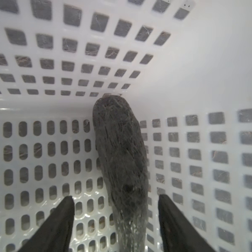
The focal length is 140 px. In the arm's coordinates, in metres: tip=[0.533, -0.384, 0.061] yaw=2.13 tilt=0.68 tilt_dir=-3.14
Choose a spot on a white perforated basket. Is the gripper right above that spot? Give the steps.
White perforated basket: at (1, 109)
Where the gripper would land: (98, 191)
Error right in the image ≈ -0.071 m
Error up in the image ≈ 0.061 m
Image right, in the arm's axes = (cos(yaw), sin(yaw)) = (cos(2.13), sin(2.13)) = (-0.531, 0.848)
Image up, in the arm's axes = (-sin(yaw), cos(yaw)) = (-0.848, -0.531)
Move = error right * image right + error up * image up = -0.071 * (-0.531, 0.848) + 0.061 * (-0.848, -0.531) = (-0.014, -0.093) m
Target = tip + move = (0.533, -0.384) + (-0.014, -0.093) = (0.519, -0.477) m
Distance to move = sqrt((-0.014)^2 + (-0.093)^2) = 0.094 m
Lined up (within 0.02 m)? 0.094 >= 0.02, so no
